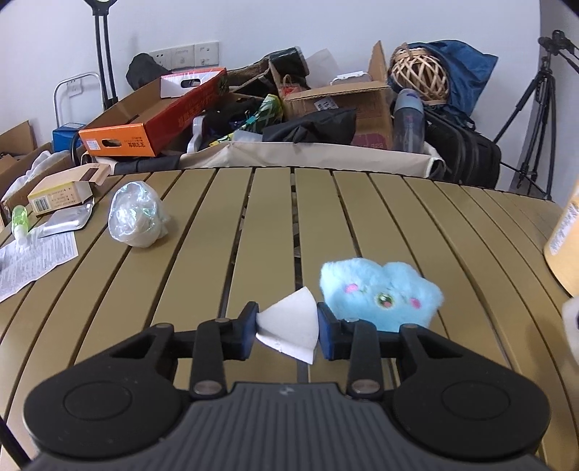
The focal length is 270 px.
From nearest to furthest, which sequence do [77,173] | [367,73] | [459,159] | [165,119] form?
[77,173]
[459,159]
[165,119]
[367,73]

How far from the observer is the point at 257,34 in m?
0.697

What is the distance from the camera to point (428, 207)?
1.107ft

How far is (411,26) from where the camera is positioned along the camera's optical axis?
0.633m

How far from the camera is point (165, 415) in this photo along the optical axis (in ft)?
0.150

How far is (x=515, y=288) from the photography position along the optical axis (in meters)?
0.217

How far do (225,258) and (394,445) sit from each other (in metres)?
0.227

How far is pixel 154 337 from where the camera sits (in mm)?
82

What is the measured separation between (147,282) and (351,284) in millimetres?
177

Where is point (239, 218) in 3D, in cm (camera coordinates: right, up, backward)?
(-5.6, 2.6, -30.3)

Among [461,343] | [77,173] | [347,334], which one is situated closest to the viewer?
[347,334]

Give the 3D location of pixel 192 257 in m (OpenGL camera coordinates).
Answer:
(-0.092, -0.015, -0.249)

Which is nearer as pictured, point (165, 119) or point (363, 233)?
point (363, 233)

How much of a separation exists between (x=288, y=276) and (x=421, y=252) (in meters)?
0.147

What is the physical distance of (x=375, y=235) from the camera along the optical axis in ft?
0.928

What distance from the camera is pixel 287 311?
13.4 cm

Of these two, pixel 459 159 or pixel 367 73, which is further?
pixel 367 73

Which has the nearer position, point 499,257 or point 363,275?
point 363,275

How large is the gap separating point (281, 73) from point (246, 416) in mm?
781

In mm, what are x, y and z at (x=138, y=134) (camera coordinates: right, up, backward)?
(-267, 191, -400)

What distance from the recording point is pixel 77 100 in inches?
29.58

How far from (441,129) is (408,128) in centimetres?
7.6

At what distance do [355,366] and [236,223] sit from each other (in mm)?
246
